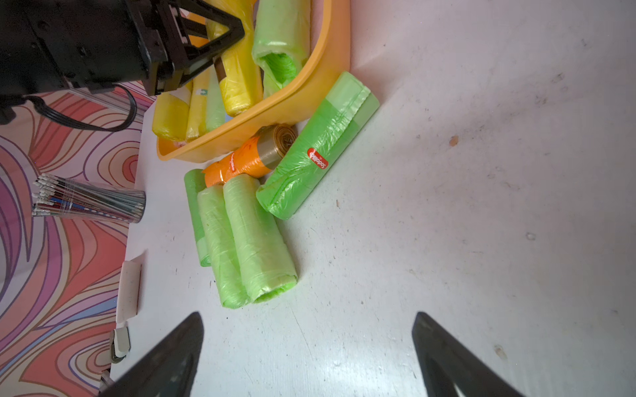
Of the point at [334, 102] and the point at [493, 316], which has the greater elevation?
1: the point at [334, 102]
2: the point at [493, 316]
1: the point at [334, 102]
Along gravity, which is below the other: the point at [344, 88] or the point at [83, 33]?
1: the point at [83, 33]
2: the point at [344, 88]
2: the point at [344, 88]
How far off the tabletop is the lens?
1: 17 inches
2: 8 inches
2: 8 inches
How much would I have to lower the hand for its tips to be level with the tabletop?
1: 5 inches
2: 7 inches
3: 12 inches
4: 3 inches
1: 5 inches
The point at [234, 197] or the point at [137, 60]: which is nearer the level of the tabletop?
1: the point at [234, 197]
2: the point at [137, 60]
1: the point at [234, 197]
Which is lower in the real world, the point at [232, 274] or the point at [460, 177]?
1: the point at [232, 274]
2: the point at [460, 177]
2: the point at [460, 177]
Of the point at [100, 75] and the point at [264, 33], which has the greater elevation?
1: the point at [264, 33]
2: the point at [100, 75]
2: the point at [100, 75]
